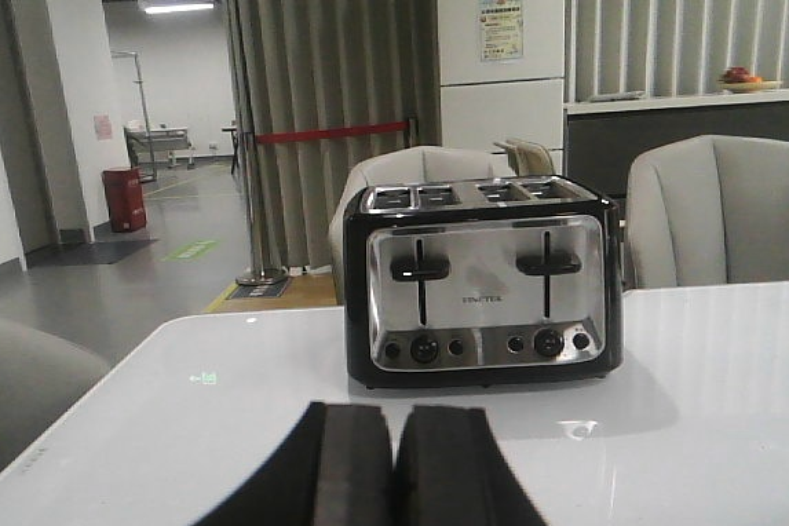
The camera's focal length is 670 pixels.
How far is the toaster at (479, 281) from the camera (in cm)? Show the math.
True span ≈ 25.5 cm
Edge pixels: (345, 287), (619, 276)
Span in pixels = √((619 - 345)² + (287 - 276)²) = 274 px
Depth = focal length × true span / span in pixels = 670 × 25.5 / 274 = 62.4 cm
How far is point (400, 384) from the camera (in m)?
0.649
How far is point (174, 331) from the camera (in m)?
0.903
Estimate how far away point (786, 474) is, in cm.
48.2
